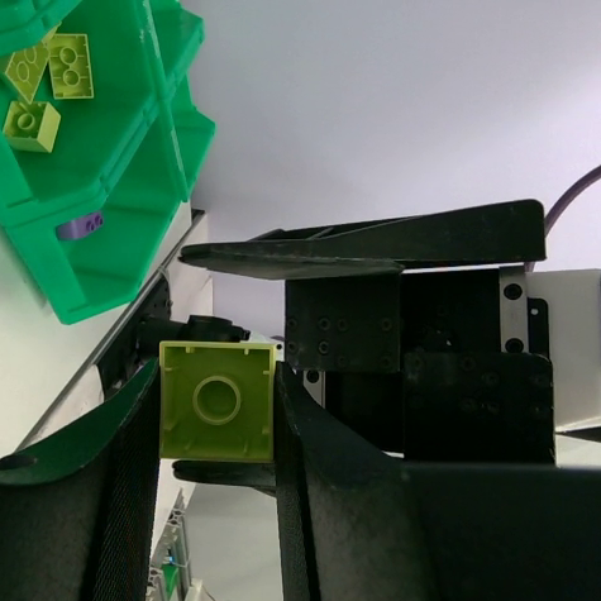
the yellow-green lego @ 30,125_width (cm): 3.7
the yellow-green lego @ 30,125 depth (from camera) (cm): 36.0
